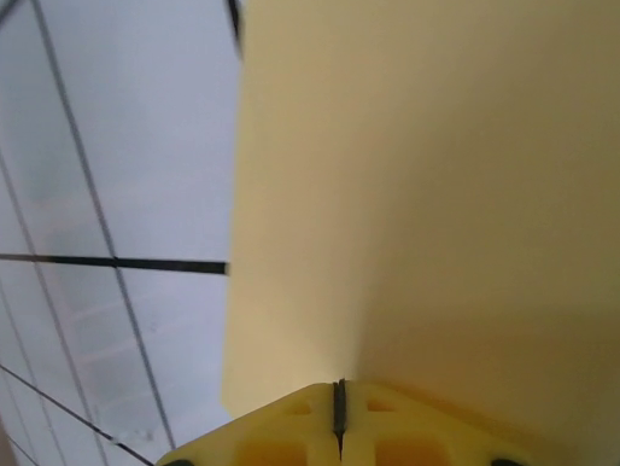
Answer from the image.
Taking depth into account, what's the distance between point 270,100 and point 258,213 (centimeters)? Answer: About 2.7 cm.
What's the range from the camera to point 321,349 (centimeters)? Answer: About 11.3 cm.
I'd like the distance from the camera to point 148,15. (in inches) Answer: About 4.8 in.
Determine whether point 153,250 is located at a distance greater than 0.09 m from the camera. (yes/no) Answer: Yes.
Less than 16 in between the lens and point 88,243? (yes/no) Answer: Yes.
